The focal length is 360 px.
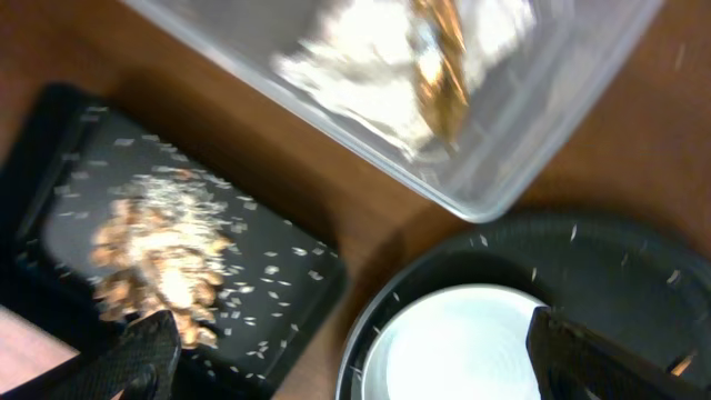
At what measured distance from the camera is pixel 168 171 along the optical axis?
30.2cm

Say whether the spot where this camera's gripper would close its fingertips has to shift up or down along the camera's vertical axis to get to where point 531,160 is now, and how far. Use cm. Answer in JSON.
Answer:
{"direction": "up", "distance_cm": 5.6}

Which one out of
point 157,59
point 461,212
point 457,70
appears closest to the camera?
point 461,212

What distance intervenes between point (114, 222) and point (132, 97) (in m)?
0.108

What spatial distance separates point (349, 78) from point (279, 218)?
12.8 cm

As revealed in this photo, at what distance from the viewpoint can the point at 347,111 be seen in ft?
0.925

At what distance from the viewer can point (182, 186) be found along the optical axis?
0.303 metres

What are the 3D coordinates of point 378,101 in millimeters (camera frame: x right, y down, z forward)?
(17, -75, 273)

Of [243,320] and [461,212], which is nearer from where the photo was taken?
[461,212]

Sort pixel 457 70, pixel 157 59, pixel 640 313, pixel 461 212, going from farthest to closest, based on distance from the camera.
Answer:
1. pixel 640 313
2. pixel 157 59
3. pixel 457 70
4. pixel 461 212

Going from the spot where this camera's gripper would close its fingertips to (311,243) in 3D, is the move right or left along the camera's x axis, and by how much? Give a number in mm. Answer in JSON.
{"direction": "left", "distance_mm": 37}

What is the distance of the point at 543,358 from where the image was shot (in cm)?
8.8

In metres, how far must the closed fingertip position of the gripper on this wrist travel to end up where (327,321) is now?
0.240

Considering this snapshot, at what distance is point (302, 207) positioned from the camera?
0.308 m

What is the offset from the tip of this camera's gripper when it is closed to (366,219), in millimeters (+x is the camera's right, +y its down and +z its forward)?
(9, -18, 213)

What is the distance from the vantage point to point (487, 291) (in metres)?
0.304

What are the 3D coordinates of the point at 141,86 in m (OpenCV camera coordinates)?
(-0.177, -0.095, 0.294)

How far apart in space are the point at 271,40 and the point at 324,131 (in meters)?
0.082

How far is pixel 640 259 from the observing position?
306 millimetres

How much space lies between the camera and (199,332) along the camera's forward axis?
1.045 feet

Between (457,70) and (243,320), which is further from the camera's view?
(243,320)

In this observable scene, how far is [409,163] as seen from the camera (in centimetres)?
29.3

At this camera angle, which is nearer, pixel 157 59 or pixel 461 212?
pixel 461 212

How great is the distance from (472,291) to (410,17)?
221mm

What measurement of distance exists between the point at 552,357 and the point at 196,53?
313 mm

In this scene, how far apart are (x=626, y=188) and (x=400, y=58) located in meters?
0.220

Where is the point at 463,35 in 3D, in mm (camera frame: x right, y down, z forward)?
(79, -122, 263)
